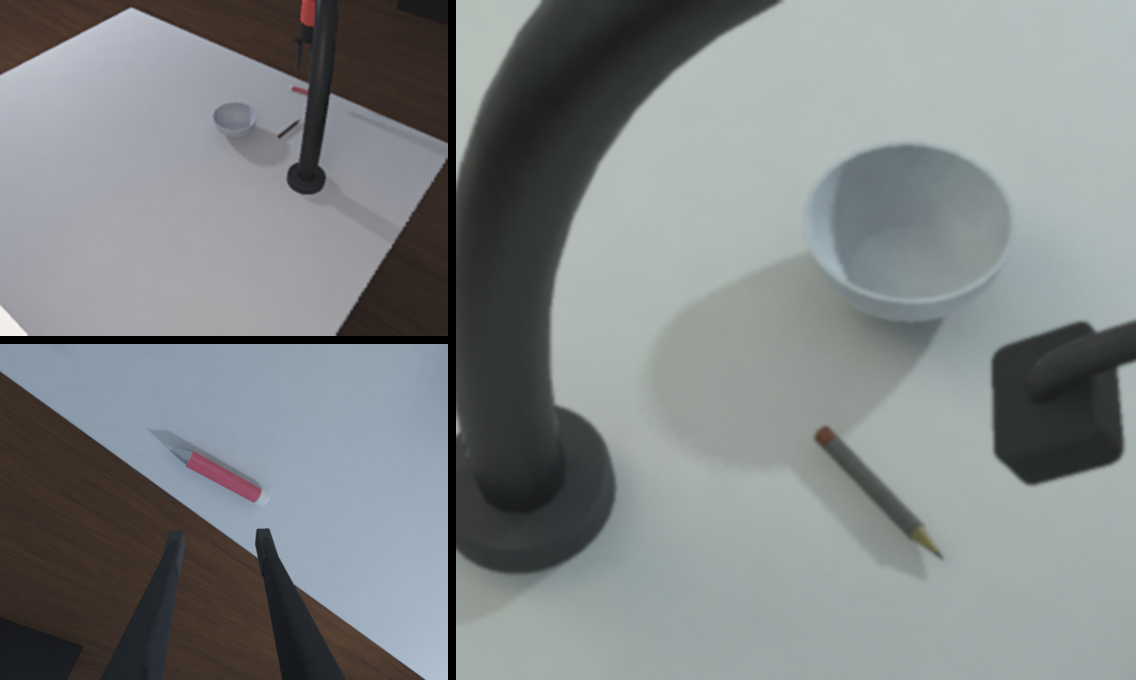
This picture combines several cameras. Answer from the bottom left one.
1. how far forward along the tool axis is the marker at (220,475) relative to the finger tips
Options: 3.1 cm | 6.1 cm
6.1 cm
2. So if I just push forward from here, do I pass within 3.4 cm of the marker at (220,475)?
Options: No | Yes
Yes
